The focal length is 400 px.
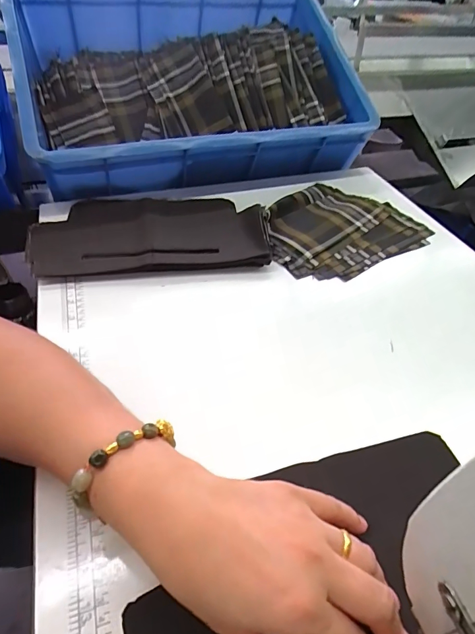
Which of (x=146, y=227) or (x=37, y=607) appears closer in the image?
(x=37, y=607)

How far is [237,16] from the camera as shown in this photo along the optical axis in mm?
789

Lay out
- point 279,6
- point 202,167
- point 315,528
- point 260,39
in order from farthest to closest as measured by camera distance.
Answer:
point 279,6
point 260,39
point 202,167
point 315,528

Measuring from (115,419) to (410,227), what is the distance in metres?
0.473

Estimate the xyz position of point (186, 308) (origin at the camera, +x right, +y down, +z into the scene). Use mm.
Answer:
(-60, -10, 473)

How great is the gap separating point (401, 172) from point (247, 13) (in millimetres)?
1313

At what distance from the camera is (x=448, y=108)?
1010mm

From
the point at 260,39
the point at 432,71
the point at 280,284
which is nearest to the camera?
the point at 280,284

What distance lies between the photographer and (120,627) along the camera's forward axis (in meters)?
0.233

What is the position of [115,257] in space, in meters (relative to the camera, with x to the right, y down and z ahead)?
(-0.142, -0.069, 0.467)

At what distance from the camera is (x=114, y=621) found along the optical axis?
0.769ft

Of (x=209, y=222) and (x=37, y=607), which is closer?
(x=37, y=607)

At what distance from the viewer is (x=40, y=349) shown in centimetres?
29.0

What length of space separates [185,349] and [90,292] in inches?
5.18

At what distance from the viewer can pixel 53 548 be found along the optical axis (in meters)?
0.261

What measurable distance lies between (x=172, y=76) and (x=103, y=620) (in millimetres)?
672

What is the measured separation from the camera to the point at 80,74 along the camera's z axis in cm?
60.7

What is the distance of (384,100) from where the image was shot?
93.6 cm

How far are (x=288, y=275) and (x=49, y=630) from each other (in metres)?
0.373

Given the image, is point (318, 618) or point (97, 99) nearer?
point (318, 618)

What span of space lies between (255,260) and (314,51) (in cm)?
47.2

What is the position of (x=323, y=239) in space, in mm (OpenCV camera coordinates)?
(110, -99, 509)

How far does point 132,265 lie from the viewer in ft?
1.491
